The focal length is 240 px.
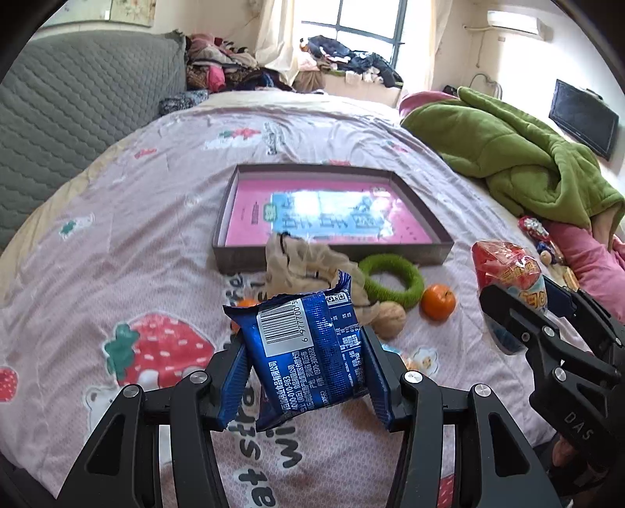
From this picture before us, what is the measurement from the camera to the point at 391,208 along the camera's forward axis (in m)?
0.378

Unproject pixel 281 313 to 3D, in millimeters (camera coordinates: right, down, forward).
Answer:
(-12, 20, 106)

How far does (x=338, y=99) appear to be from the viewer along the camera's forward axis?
4.125 feet

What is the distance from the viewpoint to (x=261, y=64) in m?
1.606

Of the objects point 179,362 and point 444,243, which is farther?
point 444,243

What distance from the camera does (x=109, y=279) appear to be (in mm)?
220

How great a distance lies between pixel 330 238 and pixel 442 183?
0.400 m

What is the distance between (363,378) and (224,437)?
0.119 meters

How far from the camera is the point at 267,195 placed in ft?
1.215

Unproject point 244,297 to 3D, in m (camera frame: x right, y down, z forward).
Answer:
(-0.063, 0.029, 0.231)

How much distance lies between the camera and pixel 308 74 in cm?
199.8

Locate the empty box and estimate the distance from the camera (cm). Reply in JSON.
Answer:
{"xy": [332, 216], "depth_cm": 34.0}

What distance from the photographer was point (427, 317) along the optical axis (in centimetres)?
23.1

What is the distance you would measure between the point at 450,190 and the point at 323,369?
1.828 feet

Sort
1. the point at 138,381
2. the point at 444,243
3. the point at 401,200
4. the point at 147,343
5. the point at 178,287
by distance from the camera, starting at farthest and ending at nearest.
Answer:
the point at 401,200
the point at 444,243
the point at 178,287
the point at 147,343
the point at 138,381

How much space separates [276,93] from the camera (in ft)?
4.200

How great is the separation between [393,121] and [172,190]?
91.5 cm

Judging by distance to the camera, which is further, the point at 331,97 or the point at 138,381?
the point at 331,97
